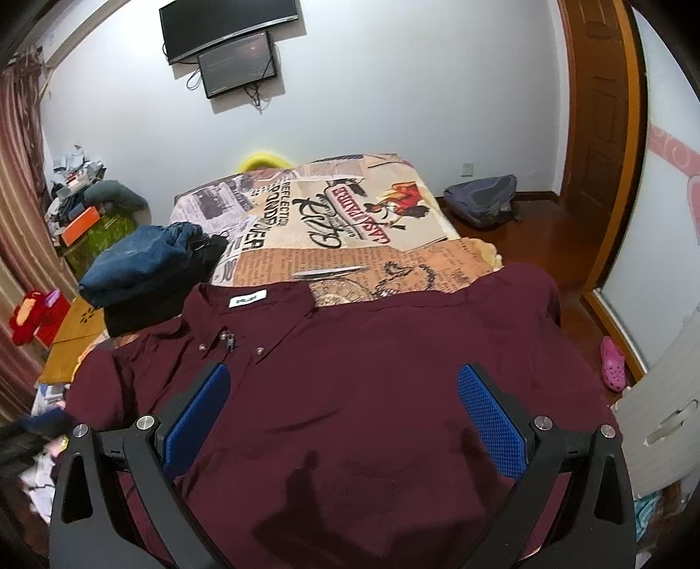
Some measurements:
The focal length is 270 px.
- How far is the backpack located at (x=481, y=205) from me, looking through this camera? (in centimetres) Number only.
= 125.9
- How far is point (x=493, y=284) from me, looking through this camera? (in centimetres) Number only.
= 25.2
- How far is the newspaper-print bedspread located at (x=350, y=218) from me, looking through this camera? (in centimetres) Number only.
= 61.1
